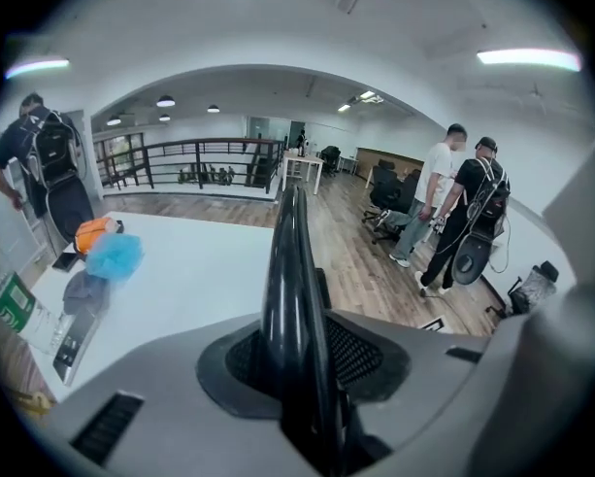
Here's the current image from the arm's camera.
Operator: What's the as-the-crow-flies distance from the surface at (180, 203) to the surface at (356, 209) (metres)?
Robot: 3.41
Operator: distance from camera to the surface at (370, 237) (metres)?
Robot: 2.05
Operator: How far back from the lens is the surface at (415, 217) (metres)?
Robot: 1.36
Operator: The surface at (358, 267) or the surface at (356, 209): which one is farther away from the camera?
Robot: surface at (356, 209)
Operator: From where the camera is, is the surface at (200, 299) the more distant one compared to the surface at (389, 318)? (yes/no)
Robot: No
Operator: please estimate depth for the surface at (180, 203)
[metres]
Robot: 2.19
